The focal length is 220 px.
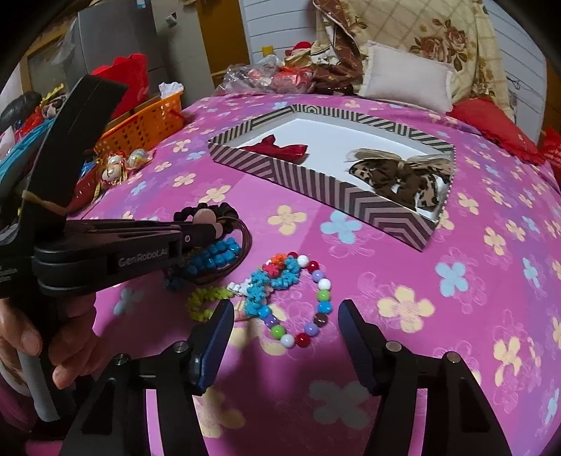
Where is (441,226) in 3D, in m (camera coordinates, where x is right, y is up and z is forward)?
(0.167, 0.024, 0.182)

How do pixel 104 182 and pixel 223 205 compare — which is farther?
pixel 104 182

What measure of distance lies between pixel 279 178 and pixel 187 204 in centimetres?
12.3

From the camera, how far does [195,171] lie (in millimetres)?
316

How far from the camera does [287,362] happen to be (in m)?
0.128

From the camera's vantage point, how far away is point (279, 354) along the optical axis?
0.434 feet

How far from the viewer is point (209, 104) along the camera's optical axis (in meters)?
0.639

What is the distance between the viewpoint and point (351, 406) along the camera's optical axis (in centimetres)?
10.3

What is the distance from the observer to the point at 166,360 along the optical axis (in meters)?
0.064

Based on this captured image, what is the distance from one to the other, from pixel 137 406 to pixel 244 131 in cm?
39.3

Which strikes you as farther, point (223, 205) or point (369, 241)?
point (223, 205)

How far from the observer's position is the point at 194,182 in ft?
0.952

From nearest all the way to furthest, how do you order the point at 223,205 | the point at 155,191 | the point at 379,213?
the point at 379,213, the point at 223,205, the point at 155,191

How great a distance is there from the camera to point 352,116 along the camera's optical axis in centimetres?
32.9

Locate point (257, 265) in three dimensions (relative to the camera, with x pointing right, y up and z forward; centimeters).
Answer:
(-2.1, -1.3, 18.1)

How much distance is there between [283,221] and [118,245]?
0.160 m

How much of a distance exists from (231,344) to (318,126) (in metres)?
0.391
